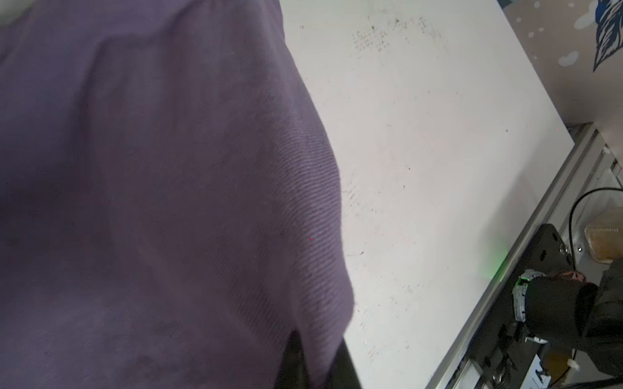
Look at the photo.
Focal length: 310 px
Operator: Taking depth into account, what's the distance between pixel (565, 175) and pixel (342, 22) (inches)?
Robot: The distance is about 15.0 in.
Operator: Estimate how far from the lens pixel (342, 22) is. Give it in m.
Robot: 0.305 m, roughly.
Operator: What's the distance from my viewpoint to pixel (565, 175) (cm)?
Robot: 43.9 cm.
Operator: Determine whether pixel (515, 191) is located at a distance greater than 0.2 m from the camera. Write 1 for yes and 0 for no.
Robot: 1
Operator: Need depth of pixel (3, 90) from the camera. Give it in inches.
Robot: It's about 6.7 in away.
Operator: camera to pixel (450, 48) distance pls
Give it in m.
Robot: Looks like 0.367 m.
